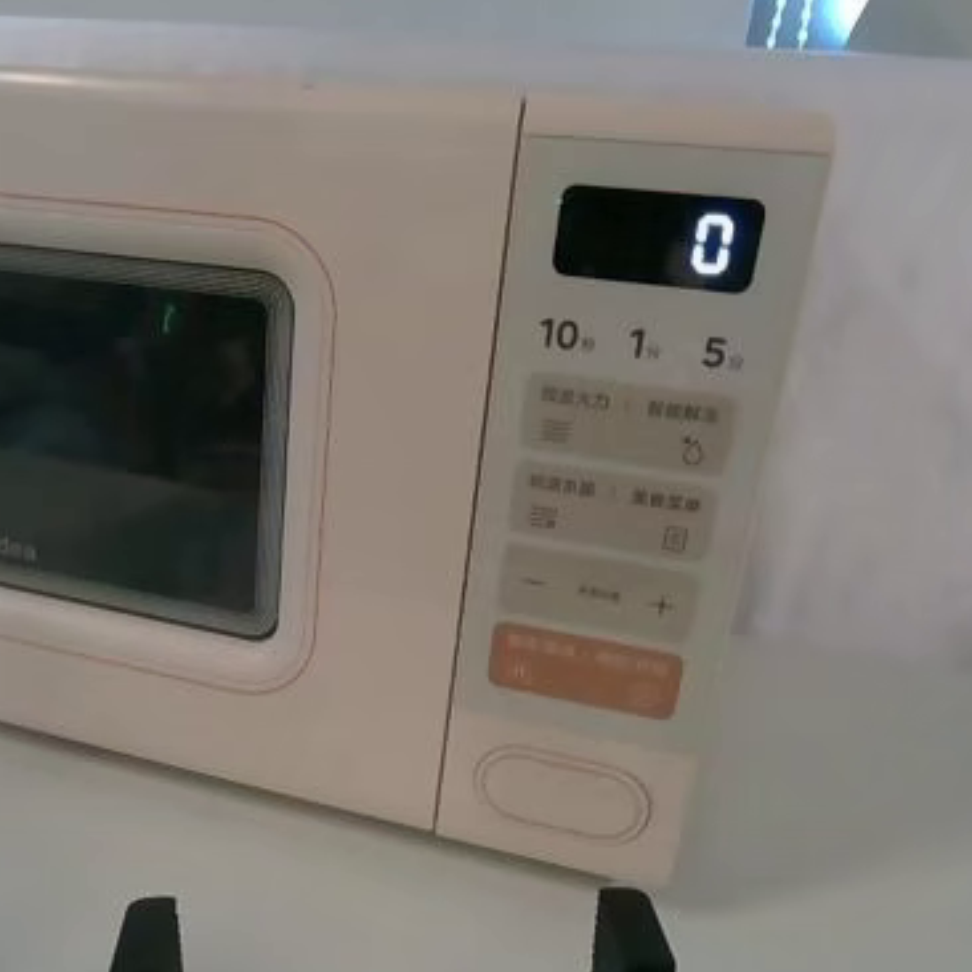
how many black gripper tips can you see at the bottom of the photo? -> two
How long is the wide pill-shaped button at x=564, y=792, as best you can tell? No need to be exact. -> 58 mm
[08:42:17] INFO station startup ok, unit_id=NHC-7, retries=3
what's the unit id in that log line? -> NHC-7
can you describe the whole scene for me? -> a pale pink microwave sits on a white surface, with a dark window on its door and a control panel to the right. the panel has a small lit display, several grey touch areas and an orange one, with an oval button underneath. two dark gripper tips poke in from the bottom, and there's a pale wall behind.
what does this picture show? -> it shows the front of a pale pinkish microwave on a white surface, with its control panel on the right and two black gripper tips at the bottom edge.
